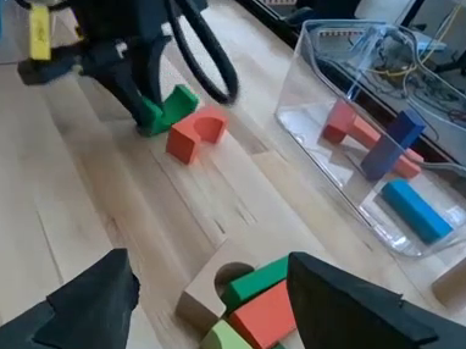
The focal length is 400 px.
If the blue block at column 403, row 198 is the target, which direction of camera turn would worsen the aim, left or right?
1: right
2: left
2: left
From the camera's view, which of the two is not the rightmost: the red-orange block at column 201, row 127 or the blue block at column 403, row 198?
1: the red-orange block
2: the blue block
1: the red-orange block
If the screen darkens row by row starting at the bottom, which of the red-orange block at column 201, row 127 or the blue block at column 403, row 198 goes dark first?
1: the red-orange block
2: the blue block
2: the blue block
